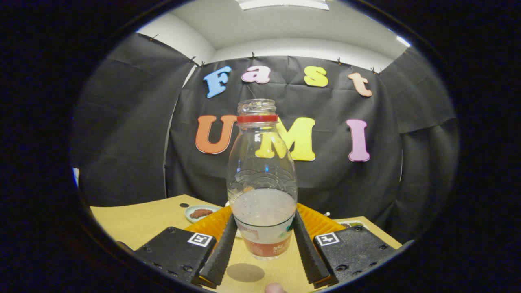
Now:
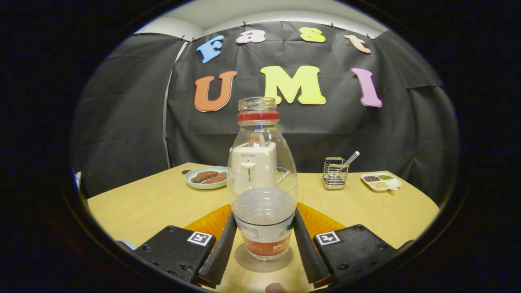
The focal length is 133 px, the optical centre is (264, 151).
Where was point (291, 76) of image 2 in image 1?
[287, 129]
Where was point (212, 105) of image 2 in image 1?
[212, 148]
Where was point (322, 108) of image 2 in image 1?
[311, 164]
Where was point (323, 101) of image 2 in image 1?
[312, 157]
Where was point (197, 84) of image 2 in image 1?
[199, 121]
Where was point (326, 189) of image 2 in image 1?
hidden
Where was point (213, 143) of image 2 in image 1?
[210, 184]
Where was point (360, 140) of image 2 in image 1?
[341, 192]
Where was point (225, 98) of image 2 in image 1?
[224, 144]
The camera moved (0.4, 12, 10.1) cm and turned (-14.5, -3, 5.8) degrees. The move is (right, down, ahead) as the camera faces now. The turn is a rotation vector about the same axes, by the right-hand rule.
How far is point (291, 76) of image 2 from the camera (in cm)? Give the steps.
Match in image 1: (287, 129)
Lens distortion: too large to triangulate
Estimated depth ≈ 61.1 cm
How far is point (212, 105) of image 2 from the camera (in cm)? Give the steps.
Match in image 1: (212, 148)
Lens distortion: too large to triangulate
Estimated depth ≈ 75.0 cm
